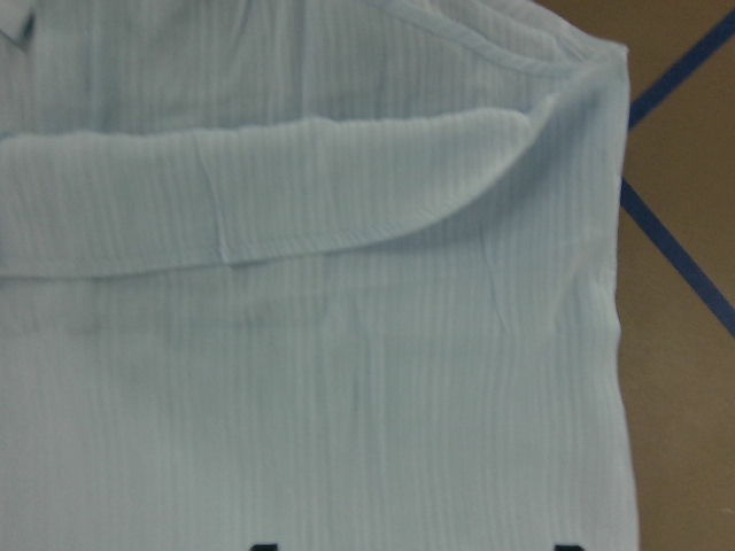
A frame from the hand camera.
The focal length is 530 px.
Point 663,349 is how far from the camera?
about 27.2 cm
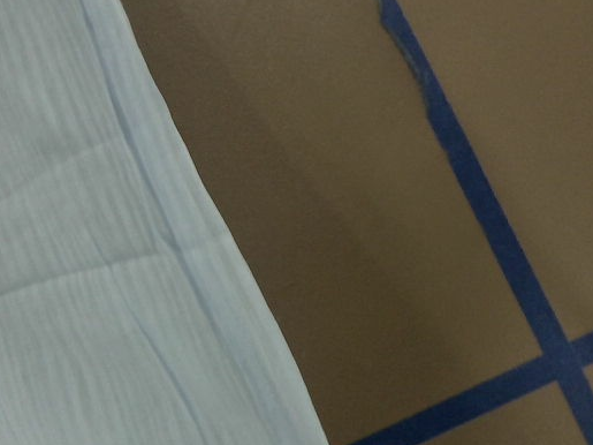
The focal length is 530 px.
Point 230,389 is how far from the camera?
about 18.2 cm
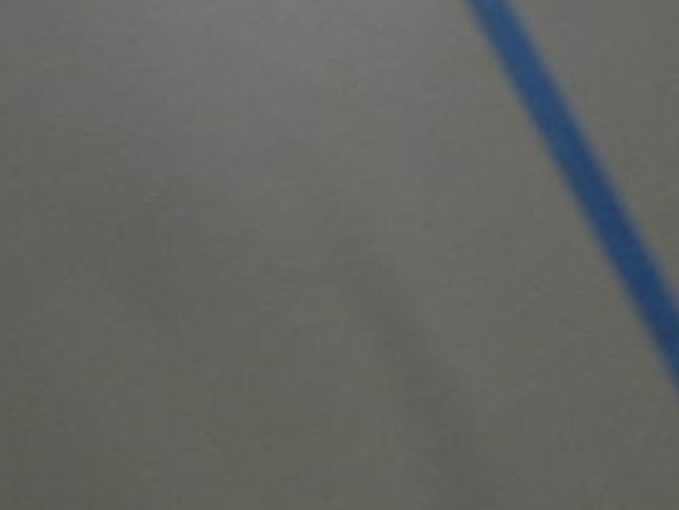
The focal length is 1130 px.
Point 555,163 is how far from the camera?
about 31.4 cm
